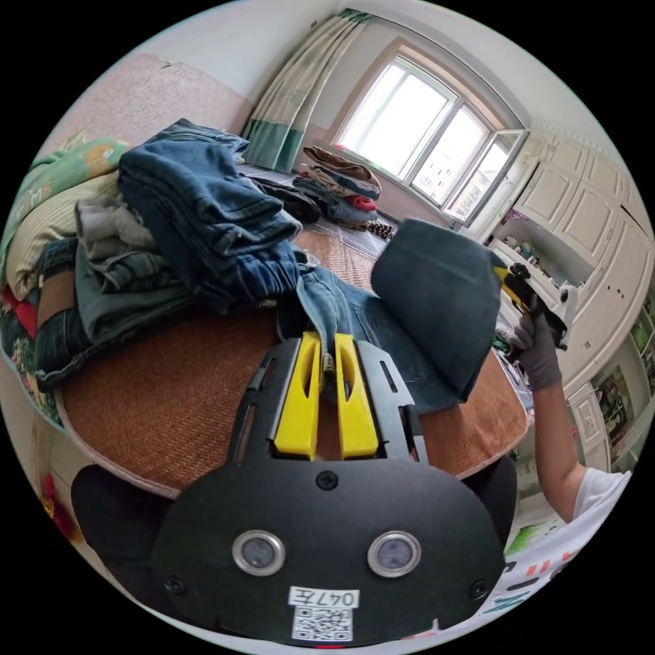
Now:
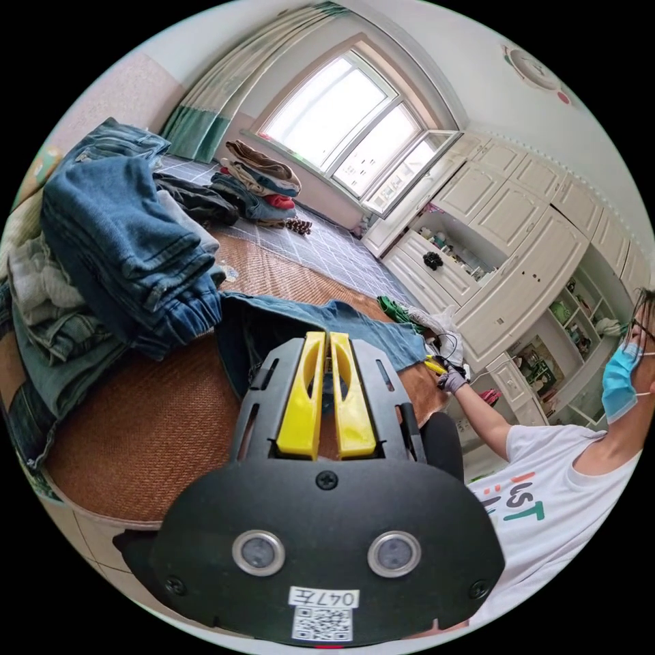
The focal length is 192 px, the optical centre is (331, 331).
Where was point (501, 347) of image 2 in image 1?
[585, 376]
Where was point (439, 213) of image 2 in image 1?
[523, 221]
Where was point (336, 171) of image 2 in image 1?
[414, 179]
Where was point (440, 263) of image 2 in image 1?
[527, 276]
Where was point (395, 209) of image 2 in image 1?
[477, 217]
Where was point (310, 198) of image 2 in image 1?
[391, 206]
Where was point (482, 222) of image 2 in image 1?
[566, 229]
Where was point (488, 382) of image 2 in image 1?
[569, 417]
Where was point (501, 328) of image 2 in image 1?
[587, 353]
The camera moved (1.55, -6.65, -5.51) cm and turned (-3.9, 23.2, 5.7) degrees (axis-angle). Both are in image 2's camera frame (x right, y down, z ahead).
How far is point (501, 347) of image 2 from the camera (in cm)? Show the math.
In image 1: (585, 376)
Lens distortion: too large to triangulate
Depth by eye: about 182.3 cm
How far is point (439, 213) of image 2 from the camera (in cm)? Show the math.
In image 1: (523, 221)
Lens distortion: too large to triangulate
Depth by eye: about 267.2 cm
